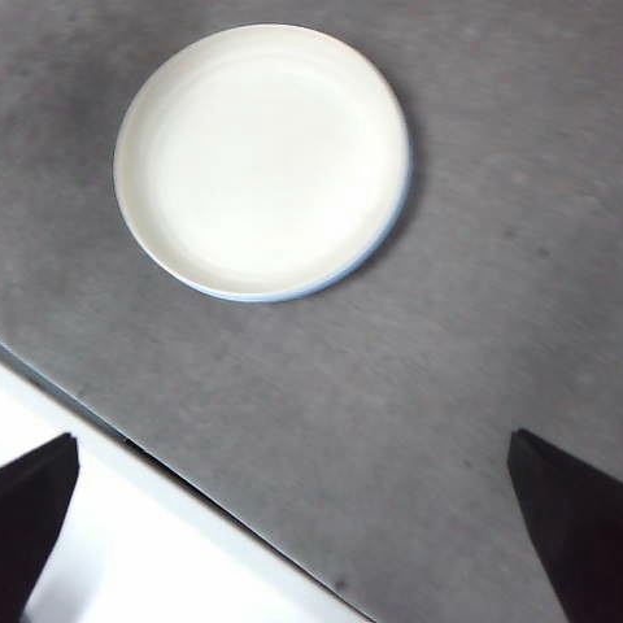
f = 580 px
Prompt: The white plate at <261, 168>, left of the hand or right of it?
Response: From what I can see, left.

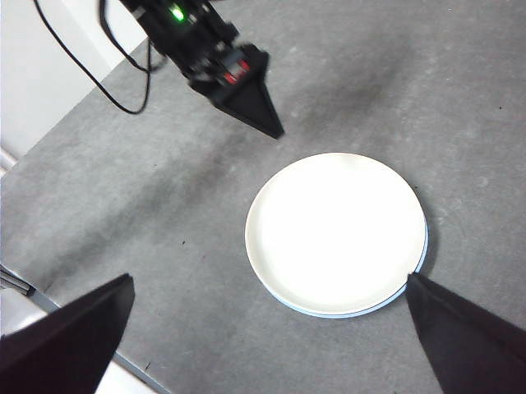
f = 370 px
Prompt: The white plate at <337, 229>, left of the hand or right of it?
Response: From what I can see, right.

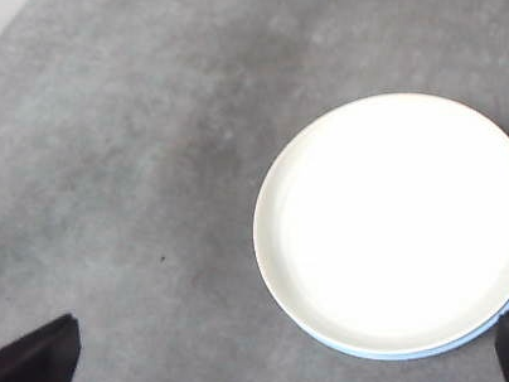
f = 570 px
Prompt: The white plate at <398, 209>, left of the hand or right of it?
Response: From what I can see, right.

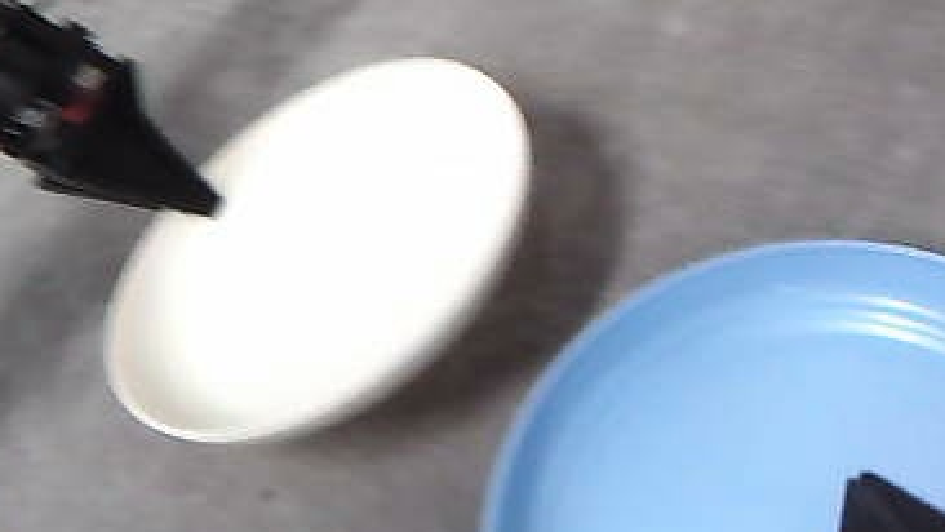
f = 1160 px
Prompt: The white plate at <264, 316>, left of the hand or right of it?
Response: From what I can see, left.

